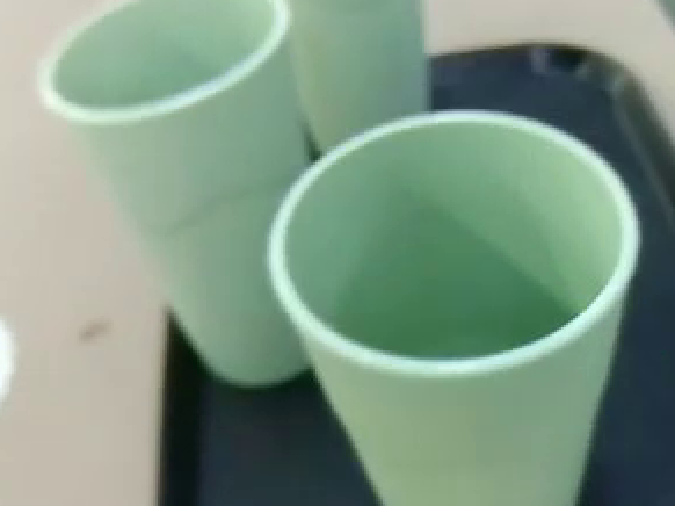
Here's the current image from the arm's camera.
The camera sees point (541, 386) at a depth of 0.178 metres.
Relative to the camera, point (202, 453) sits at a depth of 0.353 metres.
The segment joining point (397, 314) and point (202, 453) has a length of 0.135 metres.
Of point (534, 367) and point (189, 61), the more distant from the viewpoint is point (189, 61).
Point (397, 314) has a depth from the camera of 0.263 metres.
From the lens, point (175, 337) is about 0.386 metres away.
